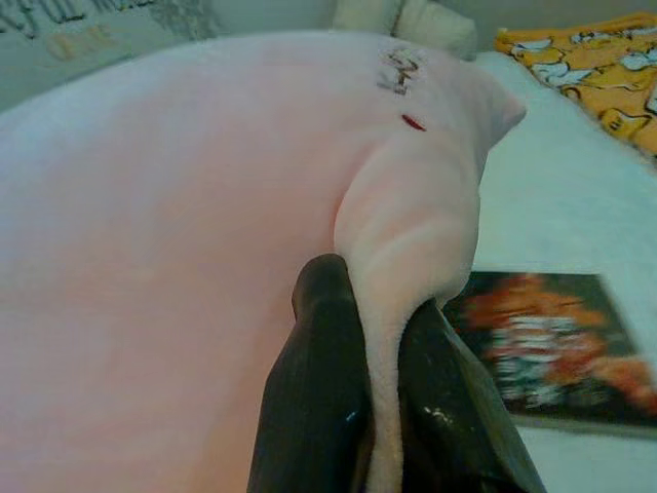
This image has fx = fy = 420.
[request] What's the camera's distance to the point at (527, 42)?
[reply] about 111.2 cm
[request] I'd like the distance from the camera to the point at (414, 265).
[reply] about 7.5 cm
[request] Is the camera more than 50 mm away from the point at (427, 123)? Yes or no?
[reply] yes
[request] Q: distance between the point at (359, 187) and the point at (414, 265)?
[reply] about 4.2 cm
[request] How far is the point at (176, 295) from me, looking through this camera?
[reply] about 10.8 cm
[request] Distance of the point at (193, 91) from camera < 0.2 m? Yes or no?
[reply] yes
